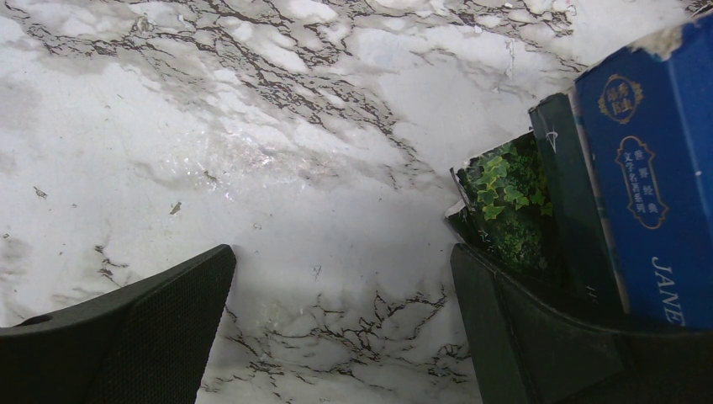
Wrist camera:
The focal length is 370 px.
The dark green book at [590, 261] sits 8.7 cm from the gripper's fingertips.
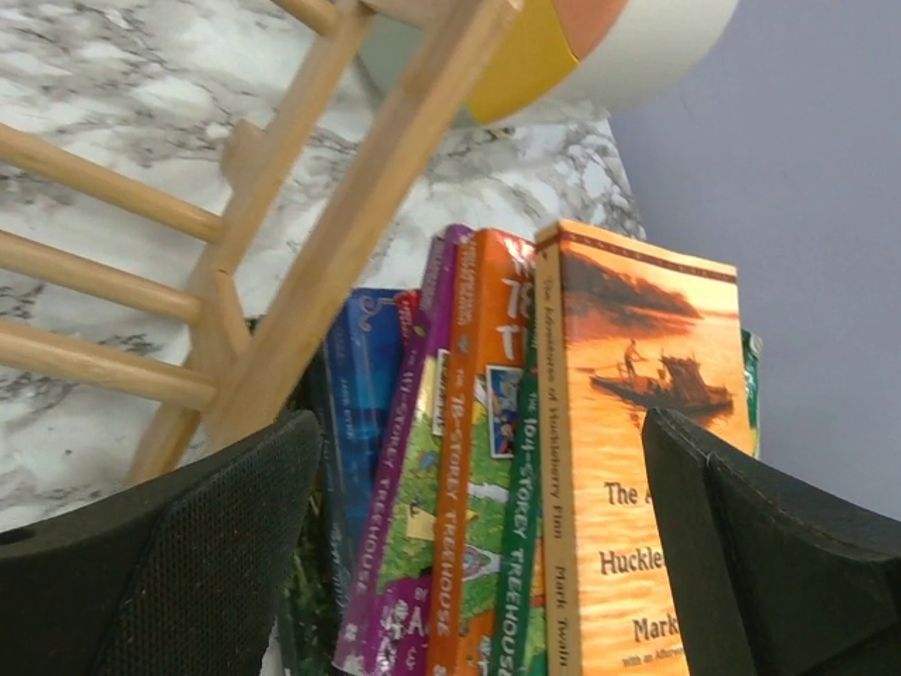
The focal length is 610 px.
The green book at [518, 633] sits 11.1 cm from the gripper's fingertips.
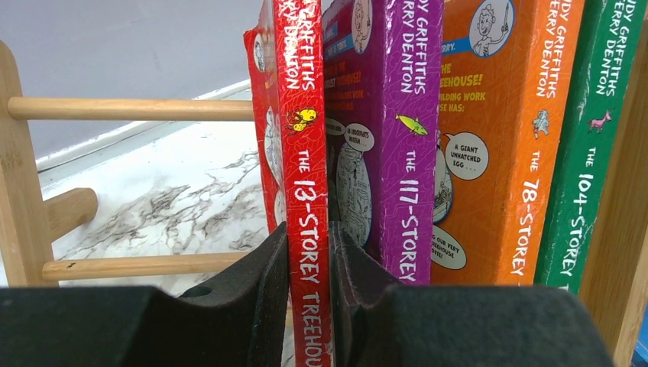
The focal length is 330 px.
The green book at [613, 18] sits 14.2 cm from the gripper's fingertips.
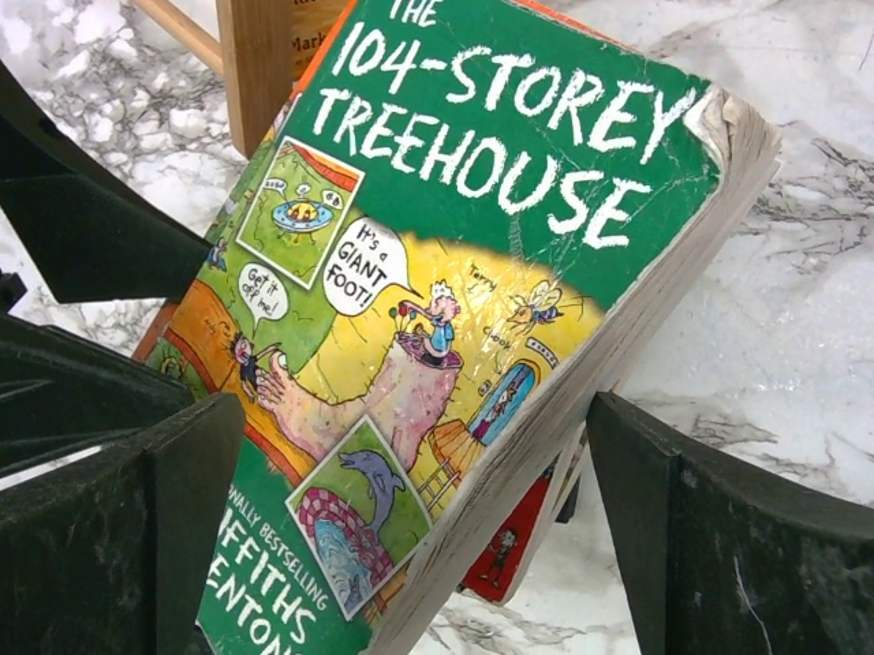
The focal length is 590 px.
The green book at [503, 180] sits 6.0 cm from the gripper's fingertips.
